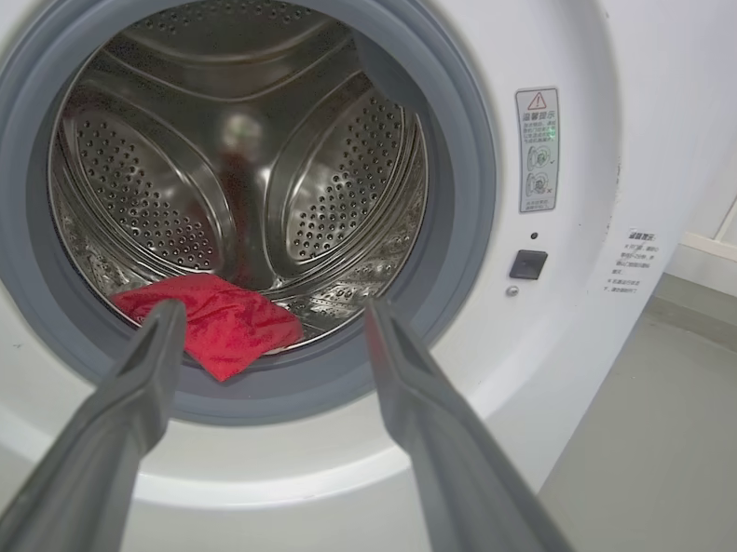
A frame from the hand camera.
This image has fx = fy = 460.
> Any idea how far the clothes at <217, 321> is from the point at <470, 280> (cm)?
I get 22.0 cm.
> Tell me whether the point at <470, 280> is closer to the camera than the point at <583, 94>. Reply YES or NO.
NO
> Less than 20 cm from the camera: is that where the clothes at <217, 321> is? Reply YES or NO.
NO
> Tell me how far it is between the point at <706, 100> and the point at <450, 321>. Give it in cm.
The distance is about 21.2 cm.
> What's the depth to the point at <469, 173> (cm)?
Approximately 31.8 cm.
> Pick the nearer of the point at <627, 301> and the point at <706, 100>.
The point at <706, 100>, I think.
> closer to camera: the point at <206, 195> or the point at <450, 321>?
The point at <450, 321> is in front.
